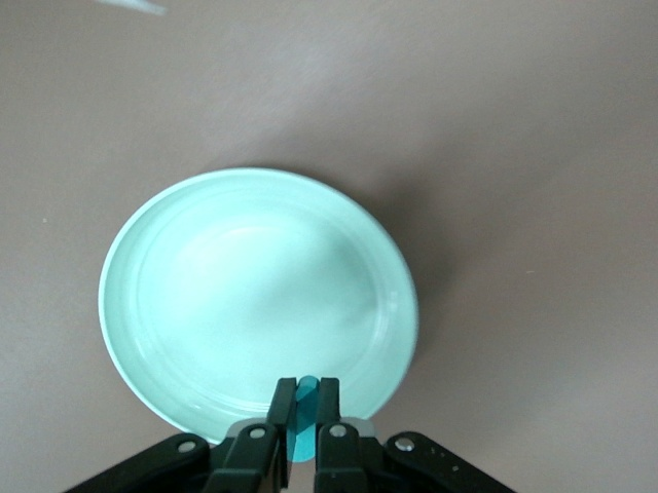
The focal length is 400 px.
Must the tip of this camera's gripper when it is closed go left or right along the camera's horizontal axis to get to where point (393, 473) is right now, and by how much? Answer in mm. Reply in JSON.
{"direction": "right", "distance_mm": 27}

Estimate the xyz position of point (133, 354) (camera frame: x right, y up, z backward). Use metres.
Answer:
(-0.130, -0.068, -0.259)

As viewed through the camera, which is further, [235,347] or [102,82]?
[235,347]

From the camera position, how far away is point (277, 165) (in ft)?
0.79

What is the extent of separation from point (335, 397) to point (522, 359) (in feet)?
0.65

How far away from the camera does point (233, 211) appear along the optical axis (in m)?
0.24

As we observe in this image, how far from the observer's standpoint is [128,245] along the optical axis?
0.771 ft

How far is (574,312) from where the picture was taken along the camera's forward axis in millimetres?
275

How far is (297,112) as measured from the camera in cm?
23.2

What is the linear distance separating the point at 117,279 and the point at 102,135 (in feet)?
0.29

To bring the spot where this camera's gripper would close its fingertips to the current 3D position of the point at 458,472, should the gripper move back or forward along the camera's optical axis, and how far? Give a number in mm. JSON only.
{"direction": "back", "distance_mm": 67}

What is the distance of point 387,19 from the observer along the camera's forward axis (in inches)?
8.58

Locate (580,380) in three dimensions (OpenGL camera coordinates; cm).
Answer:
(18.4, -9.6, -29.2)

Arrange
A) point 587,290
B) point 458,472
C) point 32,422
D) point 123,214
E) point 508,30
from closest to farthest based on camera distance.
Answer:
point 458,472 → point 508,30 → point 123,214 → point 587,290 → point 32,422

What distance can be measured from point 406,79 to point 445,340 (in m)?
0.17

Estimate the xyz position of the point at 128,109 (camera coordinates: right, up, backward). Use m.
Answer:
(-0.119, 0.083, -0.231)

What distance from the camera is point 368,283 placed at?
0.844ft

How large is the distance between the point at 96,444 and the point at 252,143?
0.26m

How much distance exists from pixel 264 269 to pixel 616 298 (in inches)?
9.48

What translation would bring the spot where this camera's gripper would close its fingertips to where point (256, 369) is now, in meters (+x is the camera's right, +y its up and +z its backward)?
(-0.043, -0.020, -0.114)

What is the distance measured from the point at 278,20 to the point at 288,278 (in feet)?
0.50

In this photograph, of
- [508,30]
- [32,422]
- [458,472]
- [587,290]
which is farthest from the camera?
[32,422]

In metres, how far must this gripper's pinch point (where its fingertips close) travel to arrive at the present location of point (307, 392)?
0.01

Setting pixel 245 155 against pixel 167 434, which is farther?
pixel 167 434

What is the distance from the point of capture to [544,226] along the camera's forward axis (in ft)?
0.84

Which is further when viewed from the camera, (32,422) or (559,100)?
(32,422)

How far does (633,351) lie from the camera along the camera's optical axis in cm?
28.6
